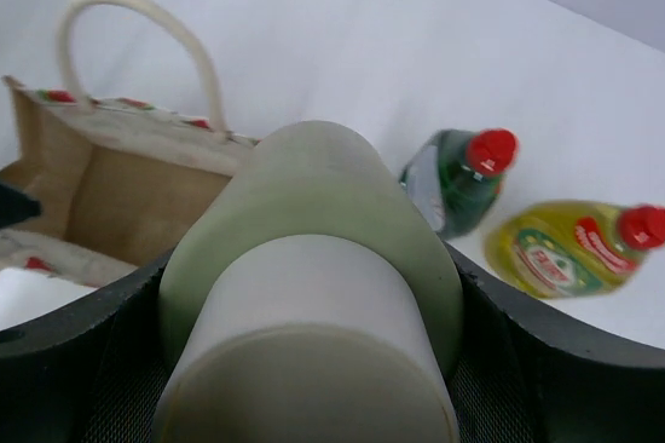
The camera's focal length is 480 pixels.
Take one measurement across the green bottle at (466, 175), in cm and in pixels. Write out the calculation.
True size ≈ 7.3 cm
Edges: (430, 139), (493, 202)
Apparent size = √((493 - 430)² + (202 - 139)²) = 89 px
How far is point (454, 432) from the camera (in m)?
0.072
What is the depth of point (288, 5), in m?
0.561
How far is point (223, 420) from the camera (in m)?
0.072
